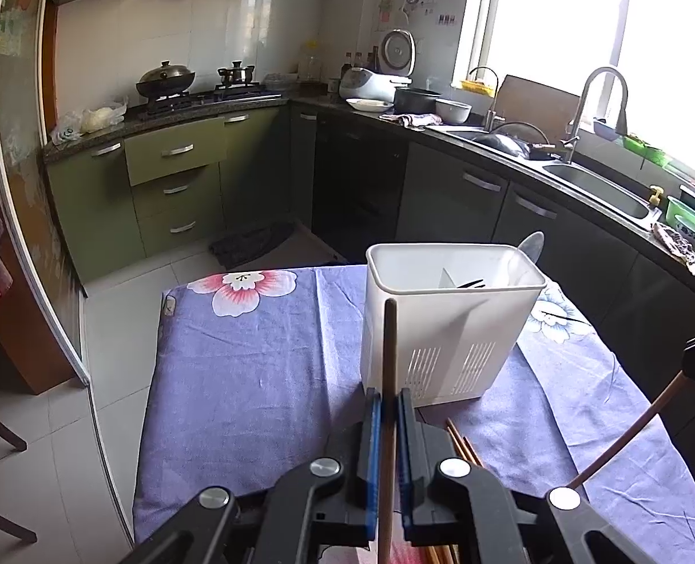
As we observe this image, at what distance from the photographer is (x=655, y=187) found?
80.9cm

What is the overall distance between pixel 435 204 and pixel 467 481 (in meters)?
1.141

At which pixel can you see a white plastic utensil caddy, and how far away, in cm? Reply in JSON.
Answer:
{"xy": [450, 334], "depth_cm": 26.5}

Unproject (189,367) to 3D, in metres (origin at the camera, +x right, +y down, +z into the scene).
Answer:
(-0.181, 0.092, 0.362)

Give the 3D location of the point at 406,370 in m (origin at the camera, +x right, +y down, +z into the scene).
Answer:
(0.049, 0.074, 0.287)

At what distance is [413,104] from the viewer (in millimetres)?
1310

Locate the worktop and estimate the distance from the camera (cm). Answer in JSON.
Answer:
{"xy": [253, 374], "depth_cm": 36.2}

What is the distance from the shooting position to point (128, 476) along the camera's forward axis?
85.2 centimetres

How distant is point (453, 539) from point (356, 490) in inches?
1.01

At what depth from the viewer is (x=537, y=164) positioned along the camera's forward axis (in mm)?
915

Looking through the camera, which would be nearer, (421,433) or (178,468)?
(421,433)

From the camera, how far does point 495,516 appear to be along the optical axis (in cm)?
5.5

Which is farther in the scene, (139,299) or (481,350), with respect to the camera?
(139,299)

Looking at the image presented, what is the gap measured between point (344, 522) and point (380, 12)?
7.479 ft

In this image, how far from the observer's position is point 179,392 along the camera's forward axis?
333mm

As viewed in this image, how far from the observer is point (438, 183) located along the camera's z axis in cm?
108.7

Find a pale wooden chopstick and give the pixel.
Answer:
(388,442)

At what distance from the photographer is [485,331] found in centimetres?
27.1

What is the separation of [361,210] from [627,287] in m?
1.084

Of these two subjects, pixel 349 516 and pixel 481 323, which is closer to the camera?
pixel 349 516
